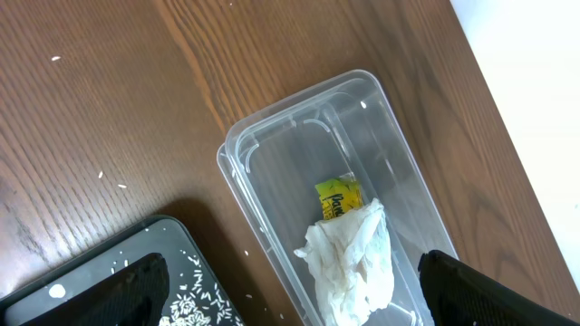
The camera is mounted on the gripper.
<question>From the camera, how far is the snack wrapper @ (338, 196)? Use centimeters.</question>
<answer>31 cm</answer>
<question>Less than 50 cm between the lens and the spot at pixel (257, 96)? (Y/N)</question>
<answer>Y</answer>
<question>please estimate depth for the spot at pixel (298, 167)
Use centimeters.</question>
<answer>33 cm</answer>
<question>Tell me the distance from the viewpoint to the spot at pixel (267, 190). Use centimeters.</question>
<answer>32 cm</answer>
<question>Is the spot at pixel (500, 71) in front of the spot at pixel (219, 285), as seen from the camera? (Y/N)</question>
<answer>N</answer>
<question>I need to know: is the spot at pixel (11, 83) over 10 cm from the camera? (Y/N)</question>
<answer>Y</answer>
